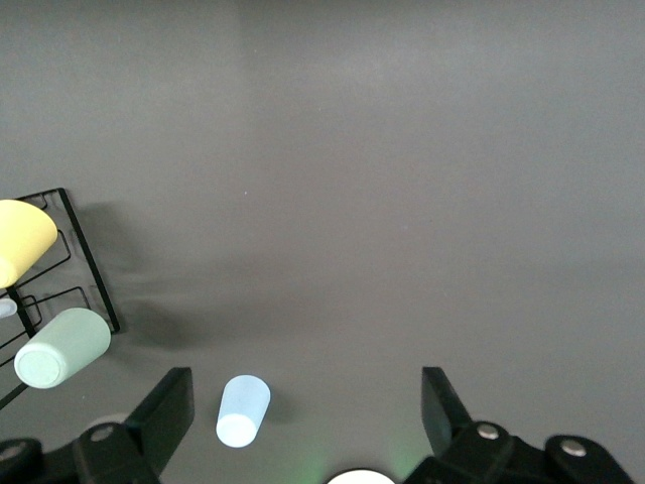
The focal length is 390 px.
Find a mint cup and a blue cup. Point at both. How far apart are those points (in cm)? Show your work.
Mint cup: pixel (62, 348), depth ≈ 44.8 cm
Blue cup: pixel (243, 410), depth ≈ 55.0 cm
Difference across the image ≈ 22.1 cm
Depth difference = 55.0 − 44.8 = 10.2 cm
Straight-line distance = √(difference across the image² + depth difference²) = √(22.1² + 10.2²) = 24.3 cm
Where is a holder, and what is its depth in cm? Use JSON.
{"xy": [86, 263], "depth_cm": 57.1}
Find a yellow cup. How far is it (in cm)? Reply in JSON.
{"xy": [20, 239], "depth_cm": 42.9}
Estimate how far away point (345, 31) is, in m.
0.491
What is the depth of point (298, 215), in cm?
55.5
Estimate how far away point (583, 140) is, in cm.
53.2
